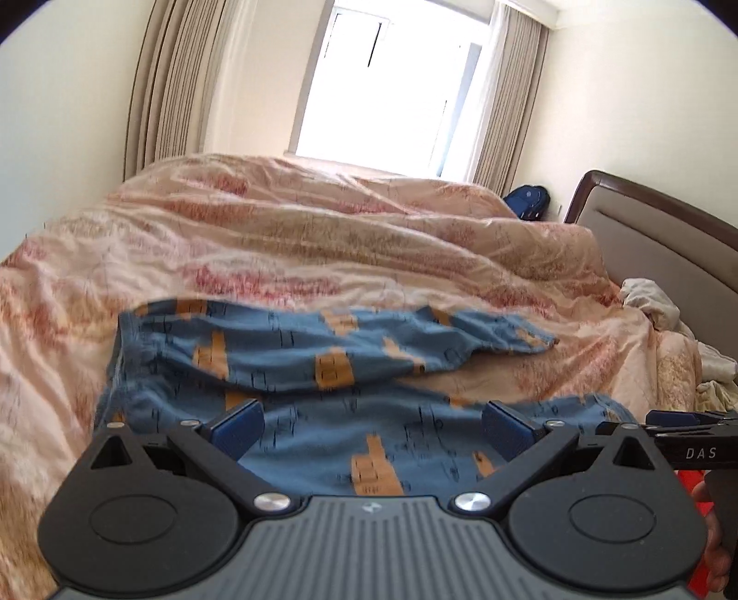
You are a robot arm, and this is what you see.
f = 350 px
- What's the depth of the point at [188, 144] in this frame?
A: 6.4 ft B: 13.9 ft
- A: 6.4 ft
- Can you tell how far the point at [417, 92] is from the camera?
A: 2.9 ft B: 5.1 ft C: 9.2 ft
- C: 9.2 ft
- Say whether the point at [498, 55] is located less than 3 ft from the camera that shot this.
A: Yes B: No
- B: No
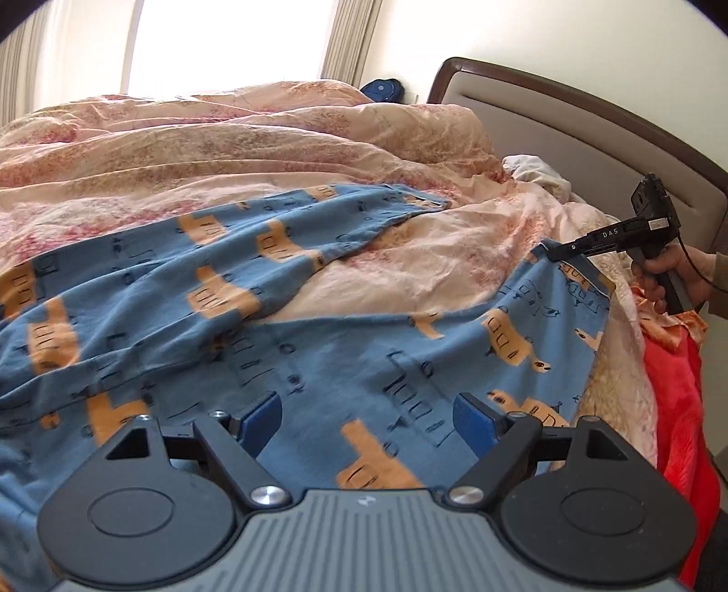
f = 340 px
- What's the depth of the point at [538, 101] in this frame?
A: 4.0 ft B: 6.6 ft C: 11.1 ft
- A: 4.0 ft
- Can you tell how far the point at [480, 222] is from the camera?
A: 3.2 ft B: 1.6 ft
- B: 1.6 ft
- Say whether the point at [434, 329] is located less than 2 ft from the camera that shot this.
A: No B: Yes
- B: Yes
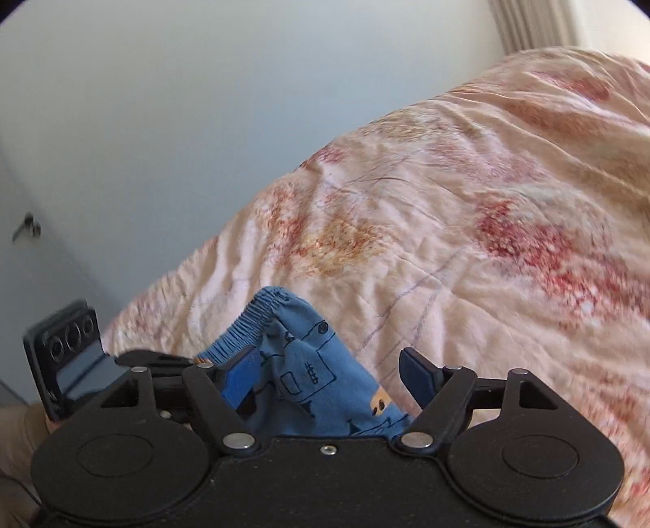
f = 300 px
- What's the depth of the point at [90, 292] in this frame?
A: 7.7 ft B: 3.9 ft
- B: 3.9 ft
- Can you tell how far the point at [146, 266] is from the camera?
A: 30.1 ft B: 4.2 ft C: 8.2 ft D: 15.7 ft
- B: 4.2 ft
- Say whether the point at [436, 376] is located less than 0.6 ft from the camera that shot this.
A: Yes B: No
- A: Yes
